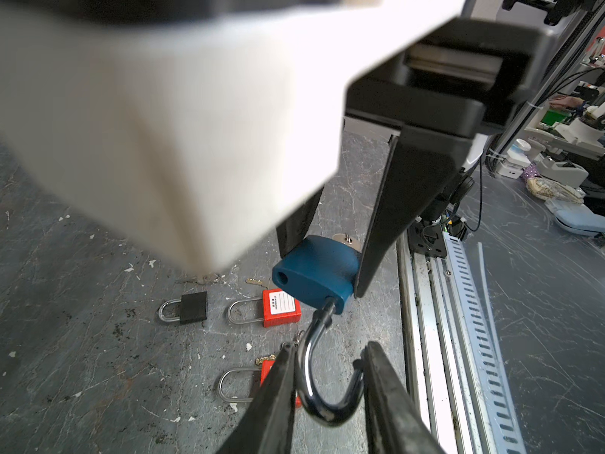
Q1. What would you say the width of the blue padlock is?
A1. 3.5 centimetres.

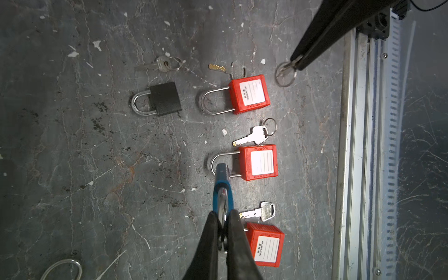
Q2. What would you say the width of the red padlock at pixel (249, 97) is?
A2. 3.7 centimetres.

